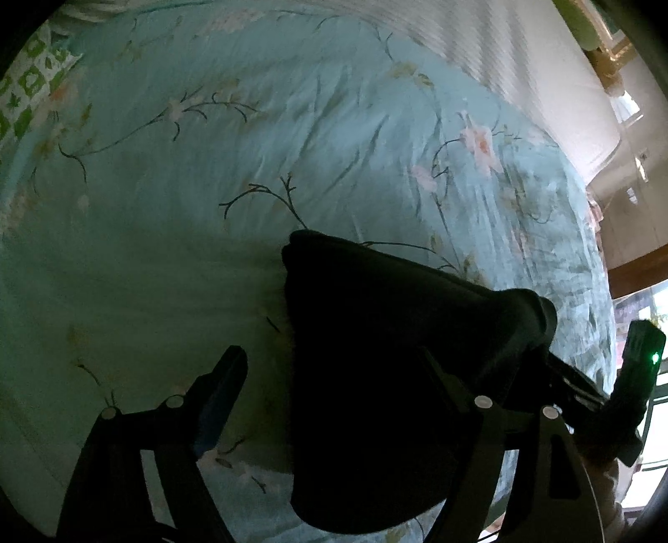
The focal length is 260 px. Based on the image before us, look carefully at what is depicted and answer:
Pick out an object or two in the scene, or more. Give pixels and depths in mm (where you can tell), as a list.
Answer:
- teal flowered bedsheet [209, 209]: 161 mm
- green light [655, 359]
- white ribbed cover [501, 63]

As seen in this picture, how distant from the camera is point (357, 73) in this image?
23.4 centimetres

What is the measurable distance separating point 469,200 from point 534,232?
17.3 centimetres

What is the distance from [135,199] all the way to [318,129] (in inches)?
6.53

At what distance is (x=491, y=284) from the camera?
23.4 cm

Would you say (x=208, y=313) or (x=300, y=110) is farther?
(x=300, y=110)

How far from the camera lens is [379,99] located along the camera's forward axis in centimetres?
24.1

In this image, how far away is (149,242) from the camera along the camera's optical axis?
5.58 inches

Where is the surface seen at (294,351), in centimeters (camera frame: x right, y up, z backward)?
(-2.4, -4.7, -16.2)

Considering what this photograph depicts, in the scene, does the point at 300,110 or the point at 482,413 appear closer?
the point at 482,413

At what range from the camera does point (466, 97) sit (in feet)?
1.002

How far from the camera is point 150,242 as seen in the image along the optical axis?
0.142 metres

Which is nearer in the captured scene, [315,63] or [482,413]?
[482,413]

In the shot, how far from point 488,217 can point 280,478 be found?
33.9cm

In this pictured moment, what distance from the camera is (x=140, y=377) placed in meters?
0.121

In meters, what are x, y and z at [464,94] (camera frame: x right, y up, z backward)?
(0.221, 0.305, -0.302)

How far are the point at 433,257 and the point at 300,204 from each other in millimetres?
128

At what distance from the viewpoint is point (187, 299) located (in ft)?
0.473
